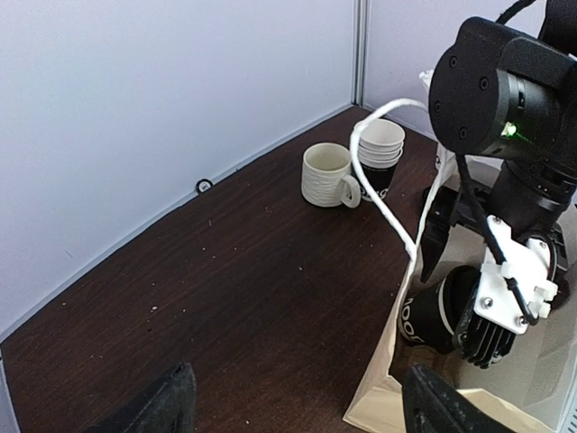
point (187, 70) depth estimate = 19.2 in
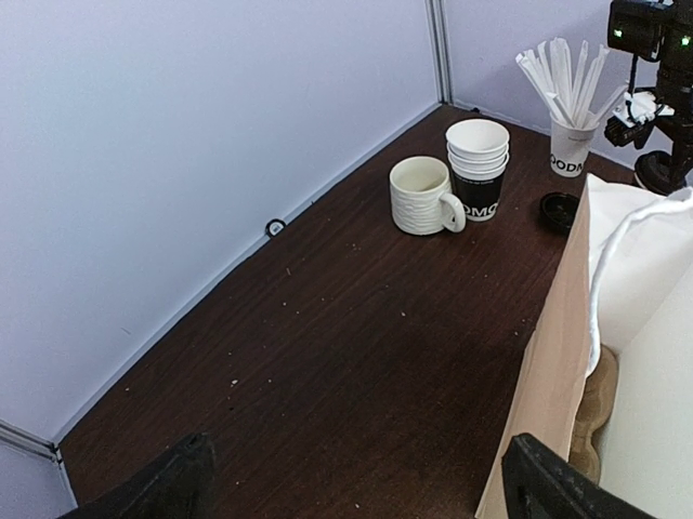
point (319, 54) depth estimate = 22.1 in
